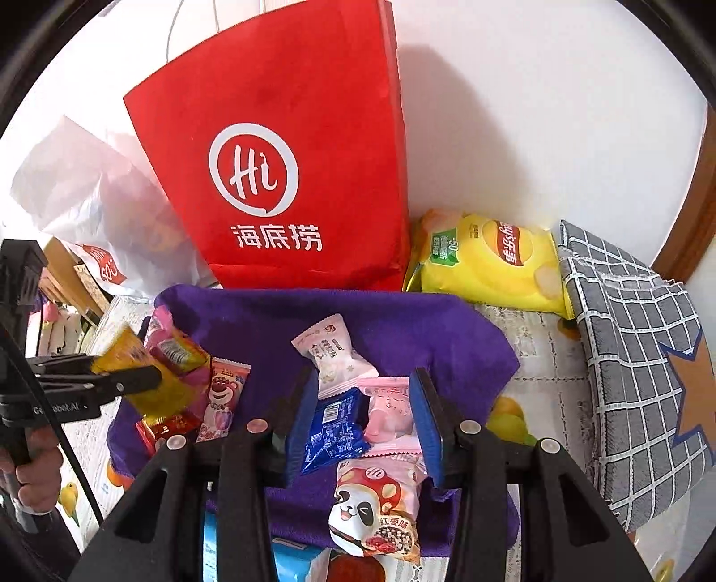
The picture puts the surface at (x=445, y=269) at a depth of twenty-five centimetres.
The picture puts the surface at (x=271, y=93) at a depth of thirteen centimetres.
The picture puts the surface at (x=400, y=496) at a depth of thirteen centimetres.
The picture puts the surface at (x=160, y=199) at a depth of twenty-five centimetres.
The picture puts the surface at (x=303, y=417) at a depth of nine centimetres.
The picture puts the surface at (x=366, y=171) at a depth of seventeen centimetres.
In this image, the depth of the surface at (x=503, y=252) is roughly twenty-five centimetres.
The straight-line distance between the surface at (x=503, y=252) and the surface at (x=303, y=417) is twenty-five centimetres.
